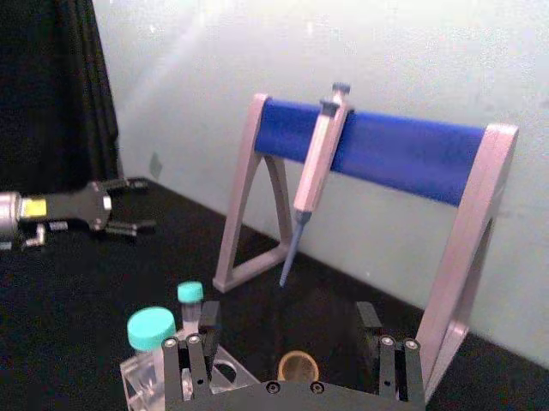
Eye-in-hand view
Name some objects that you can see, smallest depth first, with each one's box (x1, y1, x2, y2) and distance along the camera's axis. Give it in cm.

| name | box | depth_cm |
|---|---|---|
| tube with teal cap | [127, 307, 176, 405] | 24.9 |
| tube with teal cap | [178, 281, 203, 338] | 29.1 |

